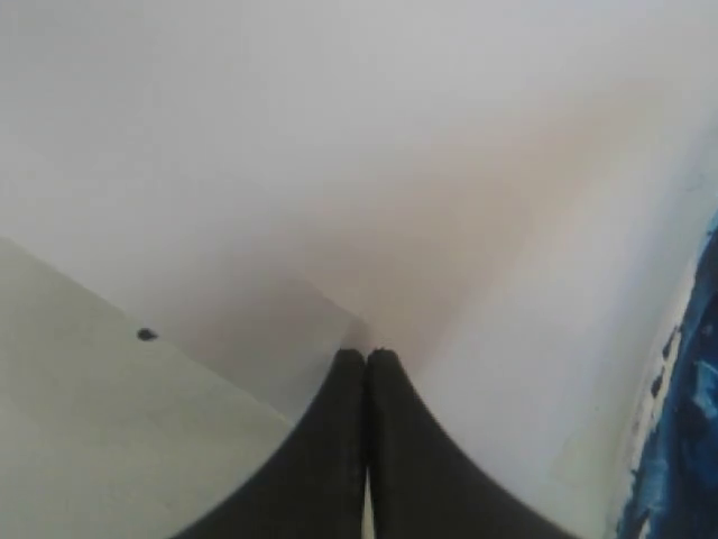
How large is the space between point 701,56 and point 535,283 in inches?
4.33

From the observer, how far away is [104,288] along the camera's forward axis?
4.44 inches

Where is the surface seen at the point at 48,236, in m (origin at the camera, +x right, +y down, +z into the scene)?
(-0.061, -0.002, 0.110)

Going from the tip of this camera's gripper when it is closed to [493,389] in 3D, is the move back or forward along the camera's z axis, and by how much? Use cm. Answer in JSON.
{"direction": "forward", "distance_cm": 2.4}

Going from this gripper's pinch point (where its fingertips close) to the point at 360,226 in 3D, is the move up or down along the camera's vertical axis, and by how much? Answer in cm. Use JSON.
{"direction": "up", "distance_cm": 3.6}

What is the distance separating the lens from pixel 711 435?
0.162 meters

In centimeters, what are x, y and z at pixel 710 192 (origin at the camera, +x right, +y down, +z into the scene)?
(11.7, -1.7, 18.5)

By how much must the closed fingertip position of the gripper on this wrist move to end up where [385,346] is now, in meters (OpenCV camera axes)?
(0.005, -0.007, 0.015)

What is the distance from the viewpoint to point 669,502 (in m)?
0.152

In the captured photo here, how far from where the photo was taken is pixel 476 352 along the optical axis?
0.471ft

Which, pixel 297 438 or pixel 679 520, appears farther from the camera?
pixel 679 520

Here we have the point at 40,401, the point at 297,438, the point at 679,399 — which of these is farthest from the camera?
the point at 679,399

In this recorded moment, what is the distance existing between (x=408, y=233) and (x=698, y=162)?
0.111m

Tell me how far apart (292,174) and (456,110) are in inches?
2.02

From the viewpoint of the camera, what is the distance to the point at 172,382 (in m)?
0.115

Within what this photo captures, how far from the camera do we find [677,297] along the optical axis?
15.0 centimetres

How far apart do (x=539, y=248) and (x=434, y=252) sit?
0.110 ft

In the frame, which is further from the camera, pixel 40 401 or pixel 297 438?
pixel 40 401

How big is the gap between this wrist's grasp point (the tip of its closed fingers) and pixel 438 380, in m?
0.026

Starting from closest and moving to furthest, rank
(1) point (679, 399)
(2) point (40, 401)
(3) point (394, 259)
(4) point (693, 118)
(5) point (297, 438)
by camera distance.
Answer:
(5) point (297, 438) < (2) point (40, 401) < (3) point (394, 259) < (1) point (679, 399) < (4) point (693, 118)

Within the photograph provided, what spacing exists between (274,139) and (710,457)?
0.153 metres

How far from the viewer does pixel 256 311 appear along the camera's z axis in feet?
0.405

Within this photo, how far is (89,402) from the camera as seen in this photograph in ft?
0.357

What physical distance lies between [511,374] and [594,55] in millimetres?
103

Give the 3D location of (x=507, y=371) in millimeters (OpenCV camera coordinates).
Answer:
(40, 33, 146)

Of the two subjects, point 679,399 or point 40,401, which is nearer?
point 40,401

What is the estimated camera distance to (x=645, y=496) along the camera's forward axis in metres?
0.148
